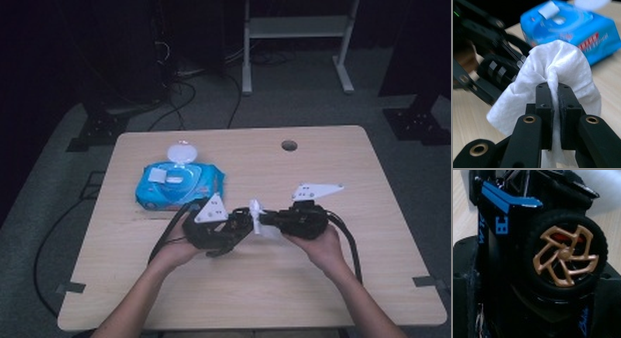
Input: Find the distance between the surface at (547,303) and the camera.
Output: 3 in
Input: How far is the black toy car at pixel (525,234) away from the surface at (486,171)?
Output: 1 in
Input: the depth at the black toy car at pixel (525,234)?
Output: 3 in
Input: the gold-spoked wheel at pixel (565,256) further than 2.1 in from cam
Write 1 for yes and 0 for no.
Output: 1
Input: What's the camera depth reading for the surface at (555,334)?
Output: 3 in
